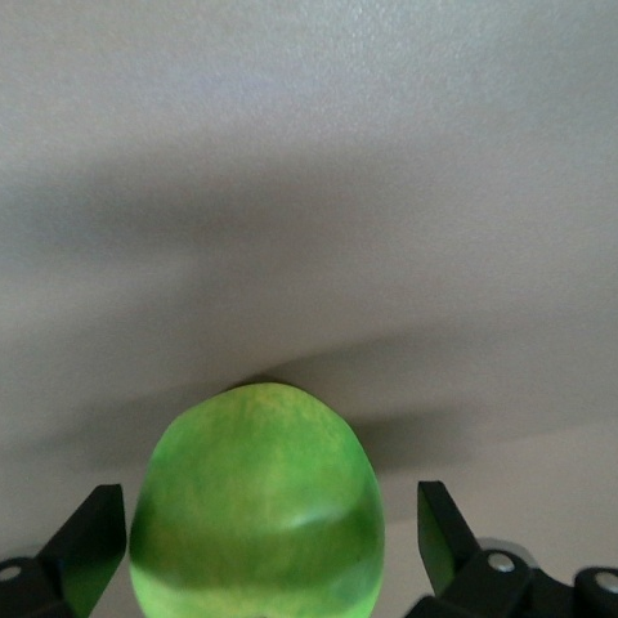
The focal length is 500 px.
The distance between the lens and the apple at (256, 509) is 5.1 inches.
